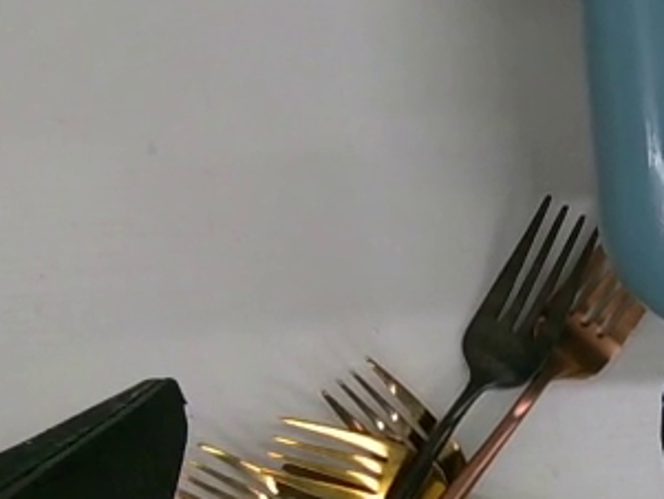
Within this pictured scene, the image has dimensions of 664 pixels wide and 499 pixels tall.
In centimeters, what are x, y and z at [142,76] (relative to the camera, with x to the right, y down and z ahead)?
(-6.4, -5.9, 31.2)

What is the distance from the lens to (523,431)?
0.268 m

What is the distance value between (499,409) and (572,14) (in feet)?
0.423

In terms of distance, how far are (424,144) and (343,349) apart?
7.2cm

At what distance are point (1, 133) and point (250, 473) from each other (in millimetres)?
149

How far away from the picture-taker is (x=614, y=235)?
0.594 feet

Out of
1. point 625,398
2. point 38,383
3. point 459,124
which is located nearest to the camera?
point 625,398

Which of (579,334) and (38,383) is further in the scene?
(38,383)

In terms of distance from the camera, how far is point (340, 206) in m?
0.290

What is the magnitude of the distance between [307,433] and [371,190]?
83mm

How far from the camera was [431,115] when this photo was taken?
0.931 ft

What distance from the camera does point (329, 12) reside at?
0.970 ft

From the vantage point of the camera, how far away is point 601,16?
0.602 ft

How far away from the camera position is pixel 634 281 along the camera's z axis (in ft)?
0.586

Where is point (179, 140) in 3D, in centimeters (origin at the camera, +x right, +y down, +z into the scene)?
(-5.1, -3.7, 30.7)

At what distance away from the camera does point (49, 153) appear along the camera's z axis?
12.56 inches

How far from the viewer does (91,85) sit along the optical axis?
317 mm

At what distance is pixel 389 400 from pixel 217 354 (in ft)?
0.201

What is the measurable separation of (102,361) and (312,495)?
87mm

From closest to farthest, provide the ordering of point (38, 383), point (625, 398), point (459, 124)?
1. point (625, 398)
2. point (459, 124)
3. point (38, 383)

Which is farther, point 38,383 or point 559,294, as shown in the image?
point 38,383

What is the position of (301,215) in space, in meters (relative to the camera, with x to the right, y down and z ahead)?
(-0.009, -0.011, 0.293)

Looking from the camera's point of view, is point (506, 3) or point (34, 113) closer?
point (506, 3)
